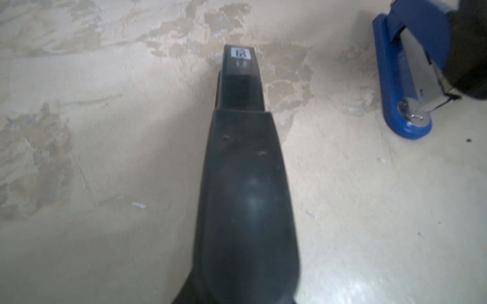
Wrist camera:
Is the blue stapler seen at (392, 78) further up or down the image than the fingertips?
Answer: up
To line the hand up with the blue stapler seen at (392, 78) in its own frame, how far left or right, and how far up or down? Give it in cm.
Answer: 15.5 cm right, 6.9 cm up
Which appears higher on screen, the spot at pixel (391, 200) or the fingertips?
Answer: the spot at pixel (391, 200)
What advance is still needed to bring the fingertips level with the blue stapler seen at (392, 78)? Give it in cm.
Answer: 10.9 cm
